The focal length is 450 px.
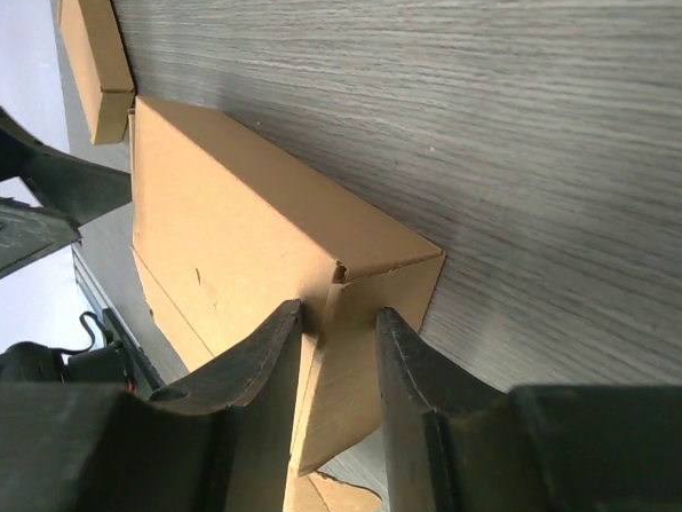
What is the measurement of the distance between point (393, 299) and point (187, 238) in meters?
0.113

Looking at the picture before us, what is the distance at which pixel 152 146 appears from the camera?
0.226 metres

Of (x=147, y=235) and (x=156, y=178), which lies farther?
(x=147, y=235)

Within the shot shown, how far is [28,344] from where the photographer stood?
0.493 m

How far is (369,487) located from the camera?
22.4 cm

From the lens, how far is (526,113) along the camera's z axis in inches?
5.11

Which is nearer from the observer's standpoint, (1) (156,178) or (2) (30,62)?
(1) (156,178)

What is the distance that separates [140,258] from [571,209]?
24.0 cm

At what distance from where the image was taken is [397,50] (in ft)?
0.532

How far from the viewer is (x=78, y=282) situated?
0.774 metres

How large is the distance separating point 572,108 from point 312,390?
0.115 metres

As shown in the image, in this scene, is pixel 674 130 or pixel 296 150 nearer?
pixel 674 130

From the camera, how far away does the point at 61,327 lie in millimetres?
798

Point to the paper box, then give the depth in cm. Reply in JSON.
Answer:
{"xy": [243, 237], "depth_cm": 17.2}

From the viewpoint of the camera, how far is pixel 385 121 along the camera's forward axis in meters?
0.173

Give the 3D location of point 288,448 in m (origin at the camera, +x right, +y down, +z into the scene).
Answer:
(-0.014, 0.050, 0.117)

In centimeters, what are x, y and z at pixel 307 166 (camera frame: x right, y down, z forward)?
(-1.6, -4.2, 21.3)
